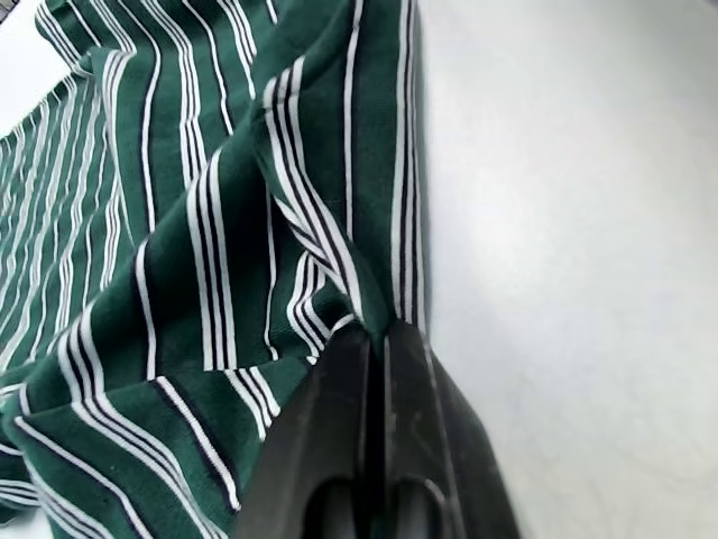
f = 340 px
Compare the spot at pixel (310, 76) with the spot at pixel (622, 320): which one is closer to the camera? Tell me briefly.
The closer one is the spot at pixel (622, 320).

How much distance separates the camera from the spot at pixel (122, 185)? I need it in mm. Tell me briefly.
Maybe 155 millimetres.

Checking: how far is the spot at pixel (191, 519) from my camera right now? I need it in mm. Tell me briefly.
104 millimetres from the camera.

How far does the spot at pixel (275, 194) lie from the point of view of this shot? I need it in mm. Tell me briefly.
103 millimetres from the camera.

The spot at pixel (89, 234) or the spot at pixel (473, 215): which one is nearer the camera? Tell me briefly.
Closer: the spot at pixel (473, 215)

